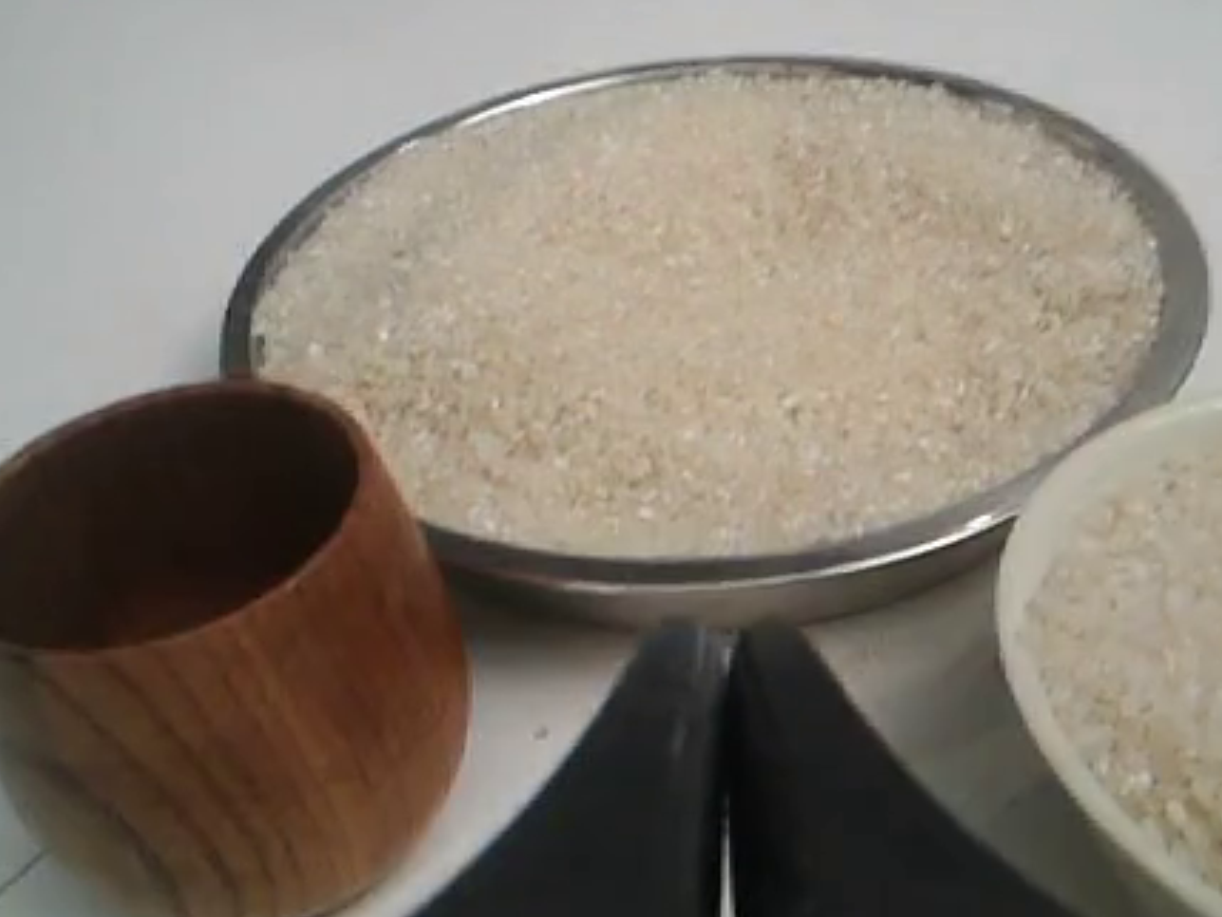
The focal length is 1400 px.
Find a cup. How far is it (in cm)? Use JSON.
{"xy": [195, 639], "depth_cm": 19.4}
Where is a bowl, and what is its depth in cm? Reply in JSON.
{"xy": [1135, 875], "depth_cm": 19.7}
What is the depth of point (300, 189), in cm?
46.8
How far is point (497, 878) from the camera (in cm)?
8.0
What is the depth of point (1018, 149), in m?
0.38
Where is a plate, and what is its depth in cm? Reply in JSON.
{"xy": [1160, 374], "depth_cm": 29.8}
